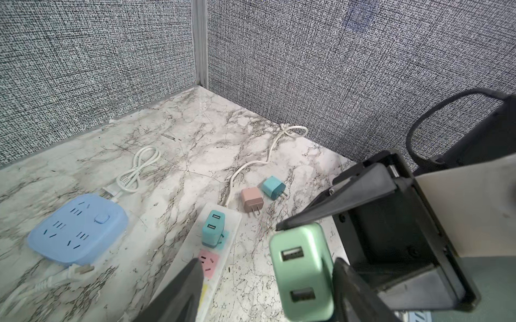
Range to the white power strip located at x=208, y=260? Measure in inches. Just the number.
11.2
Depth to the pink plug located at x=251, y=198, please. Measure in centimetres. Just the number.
38.7
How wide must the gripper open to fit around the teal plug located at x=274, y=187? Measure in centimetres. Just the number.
4.8
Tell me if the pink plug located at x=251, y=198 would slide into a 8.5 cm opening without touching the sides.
yes
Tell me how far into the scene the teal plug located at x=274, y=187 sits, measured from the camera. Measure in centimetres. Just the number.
42.1
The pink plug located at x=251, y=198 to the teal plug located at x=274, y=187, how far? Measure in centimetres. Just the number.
6.3
